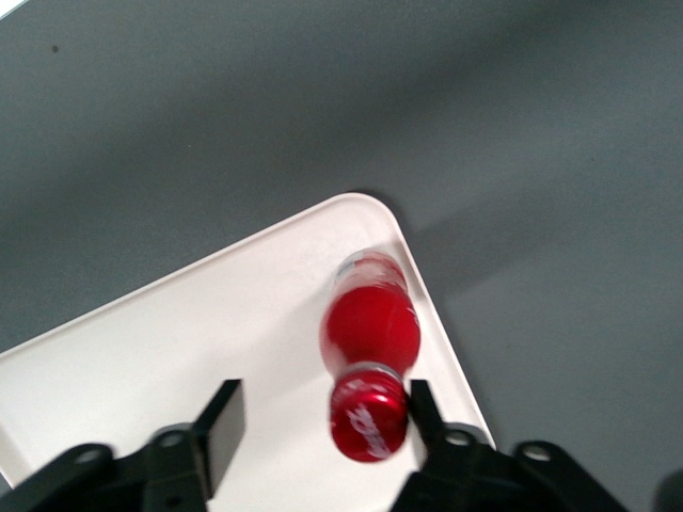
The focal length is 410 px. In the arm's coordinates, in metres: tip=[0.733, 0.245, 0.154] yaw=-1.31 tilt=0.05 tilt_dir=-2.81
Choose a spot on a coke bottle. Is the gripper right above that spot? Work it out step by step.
Coke bottle: pixel (370, 346)
Spot straight below the gripper: (324, 365)
Error right in the picture ≈ 0.021 m
Error up in the picture ≈ 0.013 m
Picture right, in the arm's axes = (cos(yaw), sin(yaw)) = (cos(-1.31), sin(-1.31)) = (0.258, -0.966)
Picture up, in the arm's axes = (-sin(yaw), cos(yaw)) = (0.966, 0.258)
Move = error right · picture right + error up · picture up = 0.021 · (0.258, -0.966) + 0.013 · (0.966, 0.258) = (0.018, -0.017) m
Goal = tip + move = (0.733, 0.245) + (0.018, -0.017) = (0.751, 0.228) m
Length of the move = √(0.018² + (-0.017)²) = 0.025 m
Lined up (within 0.02 m)? 0.025 ≥ 0.02, so no
